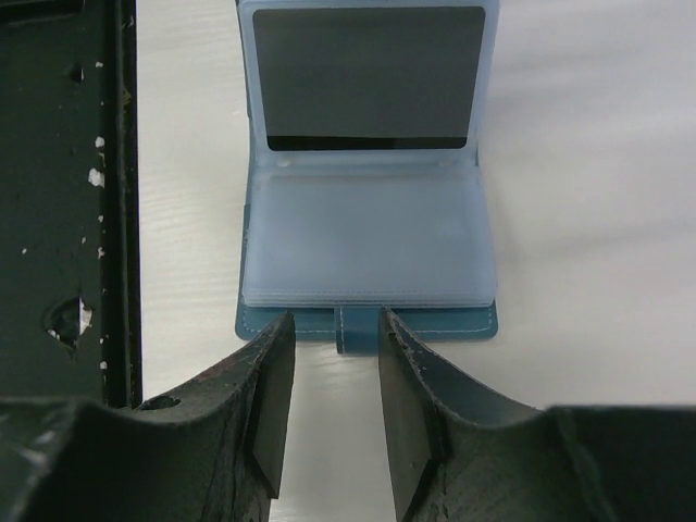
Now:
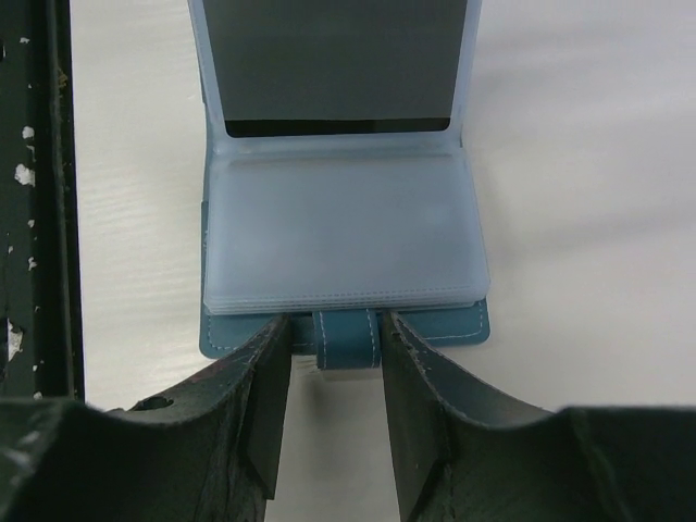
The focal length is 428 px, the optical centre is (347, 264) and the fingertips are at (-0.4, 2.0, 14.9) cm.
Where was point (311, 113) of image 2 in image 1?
[342, 127]
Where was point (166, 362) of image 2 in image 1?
[210, 341]
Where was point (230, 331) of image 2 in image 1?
[262, 319]
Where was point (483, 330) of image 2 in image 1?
[491, 326]
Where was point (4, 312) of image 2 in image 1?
[77, 293]
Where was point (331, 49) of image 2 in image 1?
[360, 72]
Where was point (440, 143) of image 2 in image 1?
[457, 160]
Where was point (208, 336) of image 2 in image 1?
[243, 321]
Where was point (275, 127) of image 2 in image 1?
[311, 139]
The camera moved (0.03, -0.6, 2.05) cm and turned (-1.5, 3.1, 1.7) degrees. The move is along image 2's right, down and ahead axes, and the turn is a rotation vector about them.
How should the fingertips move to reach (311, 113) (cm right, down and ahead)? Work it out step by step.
Match in image 1: (342, 127)
Lens distortion: small
With the camera's turn undone = (342, 127) rotated by (1.5, -3.1, -1.7) degrees = (314, 115)
Disparity in x = 314 − 311 = 3 px, too small to triangulate
Depth by eye ≈ 15.7 cm
Right of the camera = (x − centre x) × depth / focal length = (311 − 347) × 15.7 / 428 = -1.3 cm
Down from the camera = (y − centre y) × depth / focal length = (113 − 264) × 15.7 / 428 = -5.5 cm
From the fingertips = (right, down, depth) − fingertips = (-1.3, -5.5, 15.7) − (-0.4, 2.0, 14.9) = (-0.9, -7.5, 0.8) cm
Between the fingers? no
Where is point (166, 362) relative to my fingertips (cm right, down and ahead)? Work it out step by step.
Match in image 1: (210, 341)
Lens distortion: small
With the camera's turn undone = (210, 341) rotated by (1.5, -3.1, -1.7) degrees = (187, 335)
Disparity in y = 335 − 362 = -27 px
Pixels from centre = 335 − 264 = 71 px
Depth = (focal length × move down − pixels from centre × move ahead) / disparity = (428 × (-0.6) − 71 × 2.05) / (-27) = (-256.8 − 145.55) / (-27) = -402.35 / (-27) = 14.9 cm
Right of the camera = (x − centre x) × depth / focal length = (166 − 347) × 14.9 / 428 = -6.3 cm
Down from the camera = (y − centre y) × depth / focal length = (362 − 264) × 14.9 / 428 = 3.4 cm
From the fingertips = (right, down, depth) − fingertips = (-6.3, 3.4, 14.9) − (-0.4, 2.0, 14.9) = (-5.9, 1.4, 0.0) cm
Between the fingers? no
